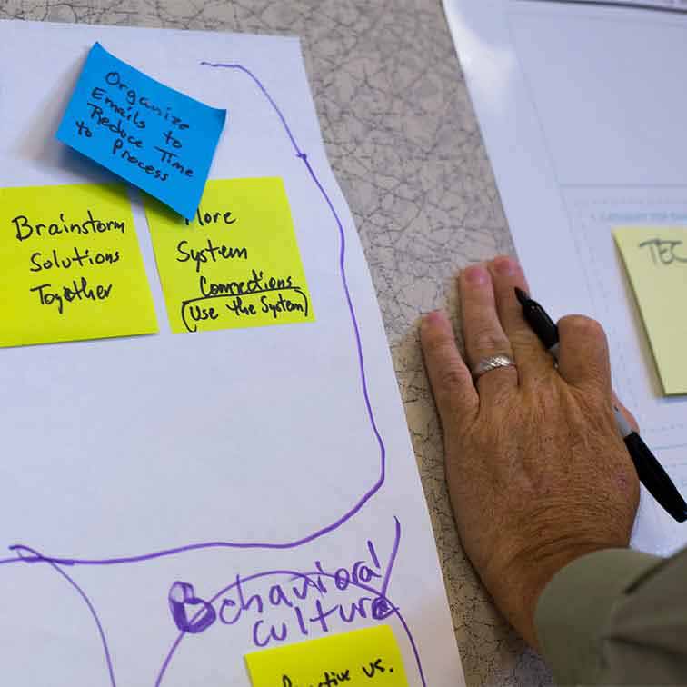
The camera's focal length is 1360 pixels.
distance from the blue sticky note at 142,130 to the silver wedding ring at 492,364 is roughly 0.218 metres
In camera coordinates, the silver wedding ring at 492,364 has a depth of 0.720 metres.
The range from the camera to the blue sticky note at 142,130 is 0.686 metres.
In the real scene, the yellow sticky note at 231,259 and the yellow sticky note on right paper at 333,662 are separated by 0.205 metres, point to point.
